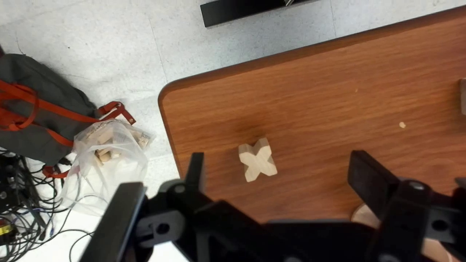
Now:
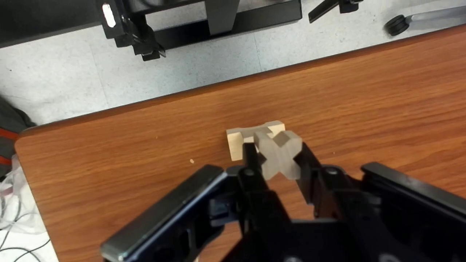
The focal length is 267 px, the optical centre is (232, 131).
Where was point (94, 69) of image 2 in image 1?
[153, 44]
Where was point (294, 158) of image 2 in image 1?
moved
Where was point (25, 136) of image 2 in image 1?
[177, 89]
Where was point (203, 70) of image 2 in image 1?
[271, 43]
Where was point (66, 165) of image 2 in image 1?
[227, 129]
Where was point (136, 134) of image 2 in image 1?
[328, 86]
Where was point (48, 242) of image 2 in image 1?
hidden
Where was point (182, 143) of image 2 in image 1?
[393, 99]
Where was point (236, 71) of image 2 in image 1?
[307, 43]
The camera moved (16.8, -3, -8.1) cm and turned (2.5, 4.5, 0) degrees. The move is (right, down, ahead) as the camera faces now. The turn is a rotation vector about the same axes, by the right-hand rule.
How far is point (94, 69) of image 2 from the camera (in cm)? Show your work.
In image 1: (153, 44)
Lens distortion: small
Corrected for the turn = (153, 44) rotated by (-2.5, -4.5, 0) degrees = (131, 55)
Parallax in x = 131 − 94 = 37 px
Pixels from centre = 131 − 232 = -101 px
Depth = (focal length × move right − pixels from centre × move ahead) ÷ parallax = (267 × 16.8 − (-101) × (-8.1)) ÷ 37 = (4485.6 − 818.1) ÷ 37 = 3667.5 ÷ 37 = 99.1 cm
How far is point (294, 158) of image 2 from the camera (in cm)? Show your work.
In image 1: it moved, so can't triangulate
Estimated depth ≈ 16.5 cm
